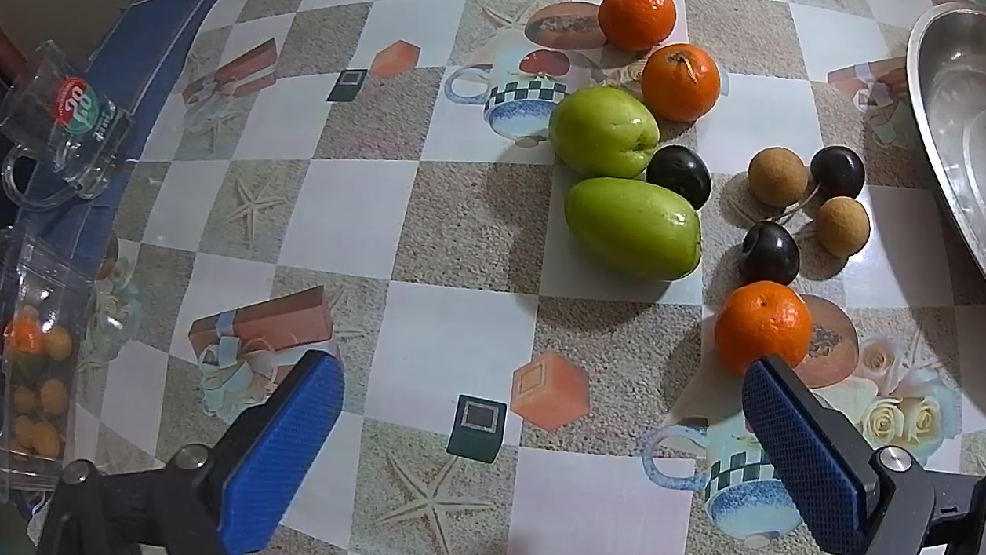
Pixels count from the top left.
[request] Looking at the picture, what's the actual width of the green apple at 602,129?
[reply] Roughly 0.044 meters.
[request] camera to the tangerine at 637,12 distance pls
[reply] Roughly 0.221 meters.
